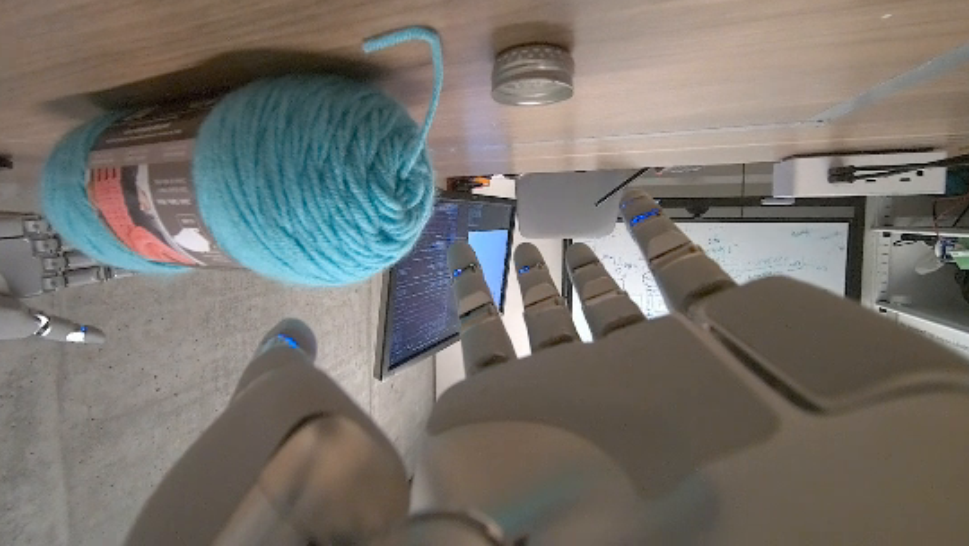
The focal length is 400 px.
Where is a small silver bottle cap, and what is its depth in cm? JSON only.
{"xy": [535, 74], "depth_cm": 16.7}
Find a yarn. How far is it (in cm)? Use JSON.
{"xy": [311, 180], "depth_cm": 16.7}
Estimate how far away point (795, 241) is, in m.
1.748
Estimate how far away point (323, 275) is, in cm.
19.6
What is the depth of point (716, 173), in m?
1.885
